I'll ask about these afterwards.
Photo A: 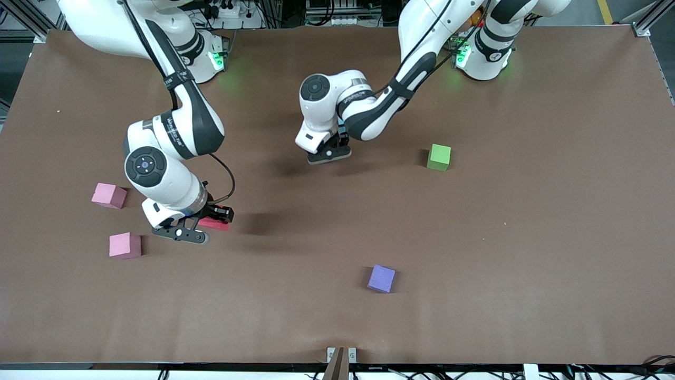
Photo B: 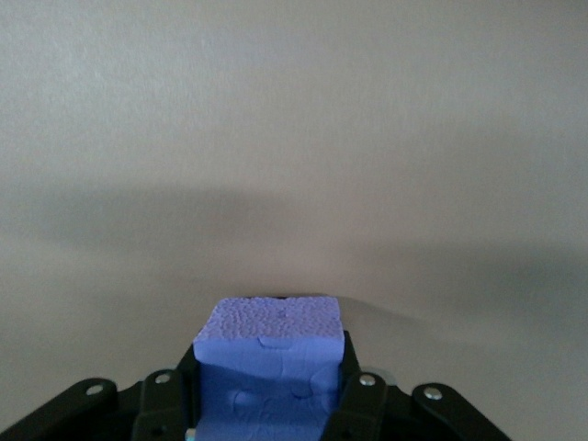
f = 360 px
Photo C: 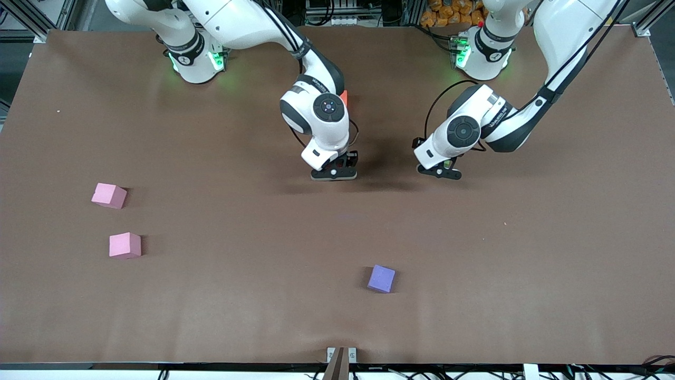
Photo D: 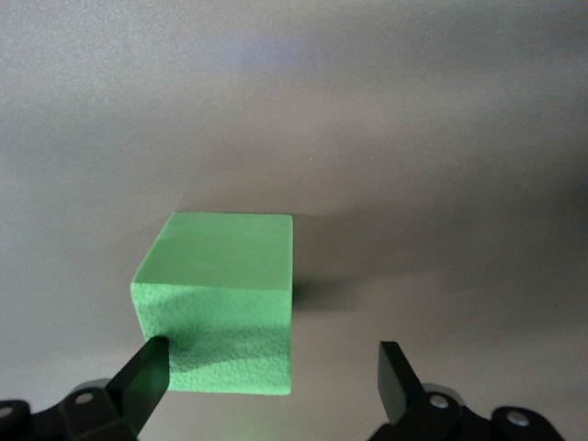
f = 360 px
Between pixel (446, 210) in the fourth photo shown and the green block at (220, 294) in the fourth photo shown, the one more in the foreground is the green block at (220, 294) in the fourth photo shown.
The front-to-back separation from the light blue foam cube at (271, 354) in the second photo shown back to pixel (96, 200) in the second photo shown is 65 millimeters.
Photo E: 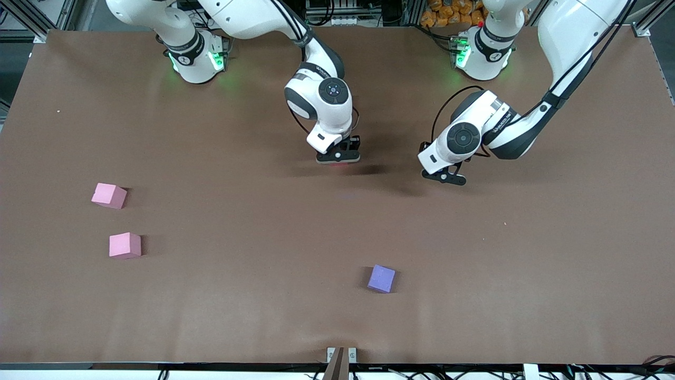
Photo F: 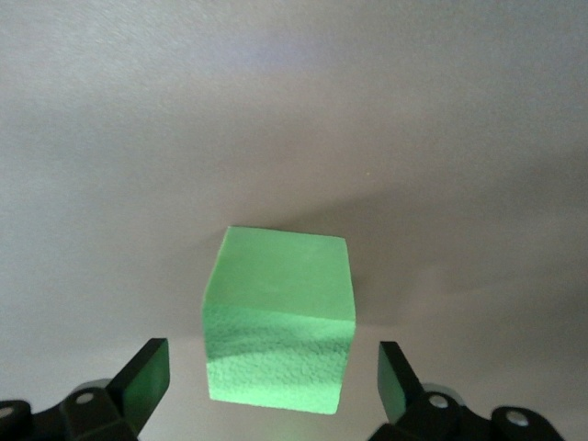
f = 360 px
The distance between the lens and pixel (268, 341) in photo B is 119 millimeters.
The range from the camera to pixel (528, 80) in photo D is 146 millimeters.
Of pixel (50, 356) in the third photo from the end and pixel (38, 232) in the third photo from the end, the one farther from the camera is pixel (50, 356) in the third photo from the end.
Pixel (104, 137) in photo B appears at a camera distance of 178 millimeters.
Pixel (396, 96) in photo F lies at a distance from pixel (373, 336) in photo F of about 138 millimeters.
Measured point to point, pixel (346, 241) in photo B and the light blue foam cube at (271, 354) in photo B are 77 millimeters apart.
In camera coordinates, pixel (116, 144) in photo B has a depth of 178 millimeters.
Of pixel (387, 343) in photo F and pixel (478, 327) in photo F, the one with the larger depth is pixel (478, 327) in photo F.
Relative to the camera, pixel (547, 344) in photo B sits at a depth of 182 millimeters.
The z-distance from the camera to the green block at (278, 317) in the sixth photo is 129 millimeters.
